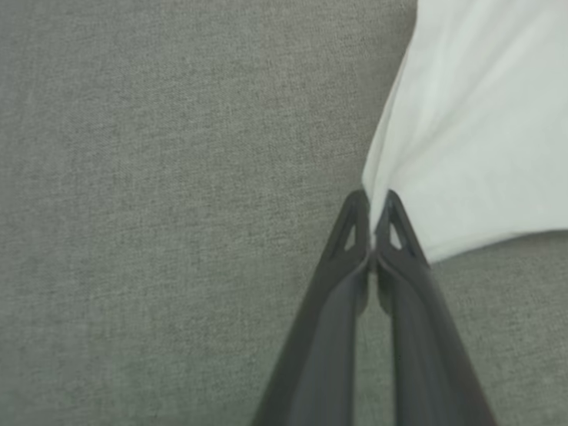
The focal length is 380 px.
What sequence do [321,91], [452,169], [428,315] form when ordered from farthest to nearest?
[321,91]
[452,169]
[428,315]

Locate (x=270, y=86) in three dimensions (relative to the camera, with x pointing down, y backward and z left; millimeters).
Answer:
(-56, -164, 6)

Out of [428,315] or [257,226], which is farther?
[257,226]

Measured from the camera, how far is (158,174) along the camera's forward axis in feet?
0.530

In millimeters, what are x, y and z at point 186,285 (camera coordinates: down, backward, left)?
(26, -146, 34)

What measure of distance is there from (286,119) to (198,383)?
102mm

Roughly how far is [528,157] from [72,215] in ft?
0.591

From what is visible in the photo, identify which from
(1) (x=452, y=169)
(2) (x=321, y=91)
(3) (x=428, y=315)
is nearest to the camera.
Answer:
(3) (x=428, y=315)

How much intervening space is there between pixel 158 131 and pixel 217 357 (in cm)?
9.4

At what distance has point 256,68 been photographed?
168 mm

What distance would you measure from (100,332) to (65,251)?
0.116ft

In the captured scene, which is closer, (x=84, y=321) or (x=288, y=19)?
(x=84, y=321)

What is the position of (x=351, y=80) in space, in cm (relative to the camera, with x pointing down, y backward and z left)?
(-5.8, -15.8, -2.9)

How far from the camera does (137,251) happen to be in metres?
0.154

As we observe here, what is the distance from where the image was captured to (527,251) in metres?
0.126

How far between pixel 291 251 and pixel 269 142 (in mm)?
46

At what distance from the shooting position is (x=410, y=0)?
166 mm

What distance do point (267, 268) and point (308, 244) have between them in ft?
0.055

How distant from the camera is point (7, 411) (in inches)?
5.83

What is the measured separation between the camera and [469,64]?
0.140 metres

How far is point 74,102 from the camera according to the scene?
0.595 ft

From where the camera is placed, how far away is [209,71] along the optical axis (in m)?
0.172

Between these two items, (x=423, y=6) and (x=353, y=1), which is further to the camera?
(x=353, y=1)
